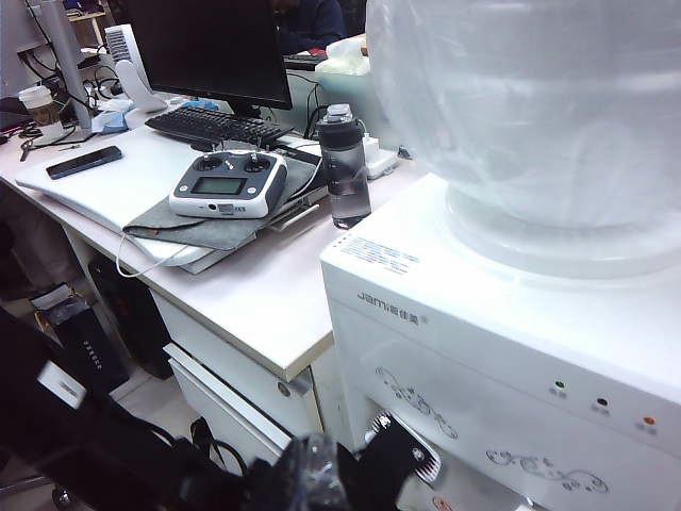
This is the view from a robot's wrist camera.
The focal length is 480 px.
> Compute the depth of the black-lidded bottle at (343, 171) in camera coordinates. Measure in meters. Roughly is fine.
It's roughly 0.79 meters from the lens.
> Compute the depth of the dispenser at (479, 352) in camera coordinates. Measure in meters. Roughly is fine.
It's roughly 0.32 meters from the lens.
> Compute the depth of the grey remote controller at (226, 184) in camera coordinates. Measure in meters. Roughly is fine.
It's roughly 0.79 meters from the lens.
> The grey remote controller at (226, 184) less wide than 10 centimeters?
nope
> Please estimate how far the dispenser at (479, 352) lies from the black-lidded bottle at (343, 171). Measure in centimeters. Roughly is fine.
Approximately 51 centimeters.
